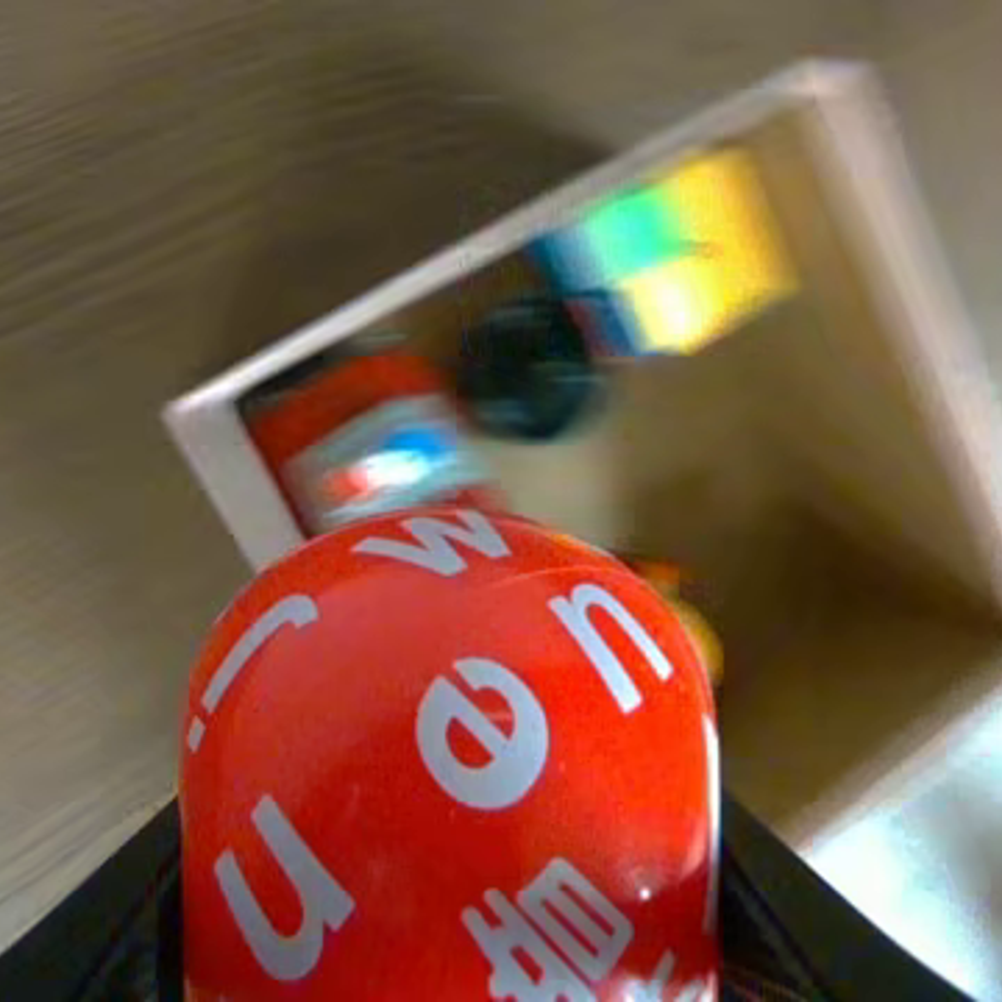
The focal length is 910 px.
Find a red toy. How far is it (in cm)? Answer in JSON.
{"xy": [446, 775], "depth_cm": 6.9}
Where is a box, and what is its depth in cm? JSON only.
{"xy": [786, 460], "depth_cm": 35.0}
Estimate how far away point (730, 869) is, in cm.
7.2
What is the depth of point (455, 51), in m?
0.303
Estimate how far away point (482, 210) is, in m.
0.310
